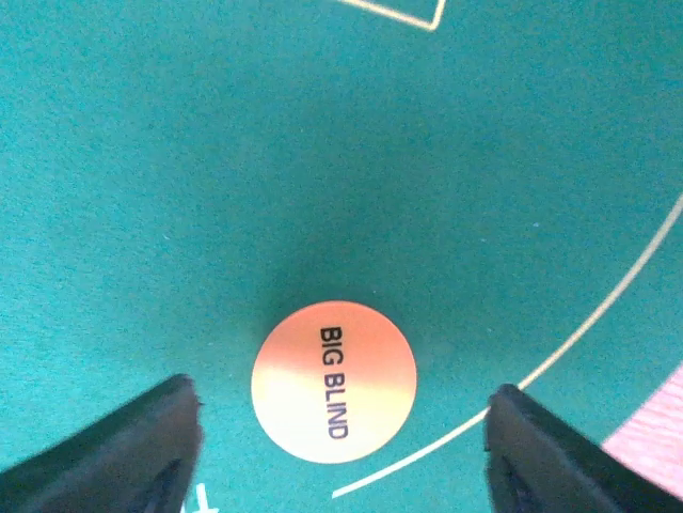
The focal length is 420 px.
Query: How far must I translate sideways so my jaws align with the orange disc seen at (335, 374)?
Result: Probably 0.3 cm to the left.
Query: I need the approach-axis distance from the fingertips to the orange disc seen at (335, 374).
Result: The orange disc seen at (335, 374) is 2.4 cm ahead.
